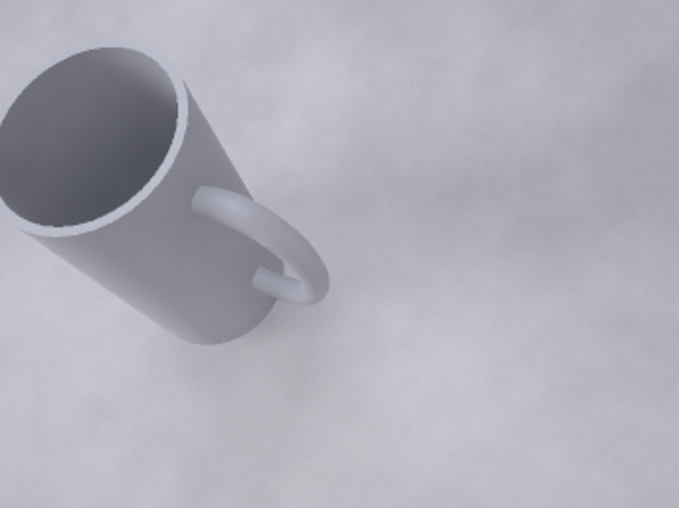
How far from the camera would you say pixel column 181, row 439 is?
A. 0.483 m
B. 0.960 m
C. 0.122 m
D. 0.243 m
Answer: D
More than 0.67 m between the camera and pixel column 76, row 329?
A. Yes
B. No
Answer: B
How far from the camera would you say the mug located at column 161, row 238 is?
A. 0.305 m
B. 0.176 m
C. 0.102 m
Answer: B
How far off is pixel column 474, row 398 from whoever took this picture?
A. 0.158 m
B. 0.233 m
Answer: B
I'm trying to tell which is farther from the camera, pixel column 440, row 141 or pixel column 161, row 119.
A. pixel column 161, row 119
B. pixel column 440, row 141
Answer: B
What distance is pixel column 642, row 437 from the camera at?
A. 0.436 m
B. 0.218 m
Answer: B
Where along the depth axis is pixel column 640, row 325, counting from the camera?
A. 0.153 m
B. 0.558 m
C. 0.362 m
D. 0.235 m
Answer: D
